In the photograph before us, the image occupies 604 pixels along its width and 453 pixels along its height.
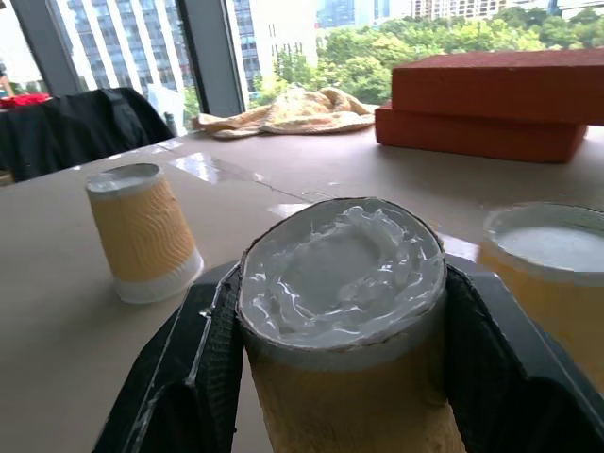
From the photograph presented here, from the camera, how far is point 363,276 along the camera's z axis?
0.085 m

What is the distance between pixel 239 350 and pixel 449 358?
4.7 cm

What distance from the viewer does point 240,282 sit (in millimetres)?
89

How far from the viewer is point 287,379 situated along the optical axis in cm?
7.6

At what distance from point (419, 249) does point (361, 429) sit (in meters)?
0.041

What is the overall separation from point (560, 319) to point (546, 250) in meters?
0.024

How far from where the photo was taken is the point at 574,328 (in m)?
0.125

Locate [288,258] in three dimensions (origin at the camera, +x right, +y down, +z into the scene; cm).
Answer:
(-0.2, 0.8, 9.5)

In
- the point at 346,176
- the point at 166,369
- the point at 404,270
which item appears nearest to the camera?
the point at 166,369

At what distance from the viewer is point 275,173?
0.463 m

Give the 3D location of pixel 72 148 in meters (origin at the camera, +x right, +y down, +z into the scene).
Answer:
(-0.504, -0.178, 0.831)

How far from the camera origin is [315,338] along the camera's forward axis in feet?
0.236

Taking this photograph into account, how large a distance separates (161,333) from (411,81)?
0.434 meters

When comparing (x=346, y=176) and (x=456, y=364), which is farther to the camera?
(x=346, y=176)

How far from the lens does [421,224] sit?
9.3 centimetres

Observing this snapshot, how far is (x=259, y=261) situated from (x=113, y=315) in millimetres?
211

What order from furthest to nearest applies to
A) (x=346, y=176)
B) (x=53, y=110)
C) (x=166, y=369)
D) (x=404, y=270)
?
(x=53, y=110) > (x=346, y=176) > (x=404, y=270) > (x=166, y=369)

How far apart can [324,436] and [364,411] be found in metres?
0.011

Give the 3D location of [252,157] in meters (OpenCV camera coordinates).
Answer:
(-0.064, -0.102, 0.537)

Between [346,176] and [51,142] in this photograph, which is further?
[51,142]

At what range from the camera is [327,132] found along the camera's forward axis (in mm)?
598

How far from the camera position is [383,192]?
373 mm

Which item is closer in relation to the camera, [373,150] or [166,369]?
[166,369]
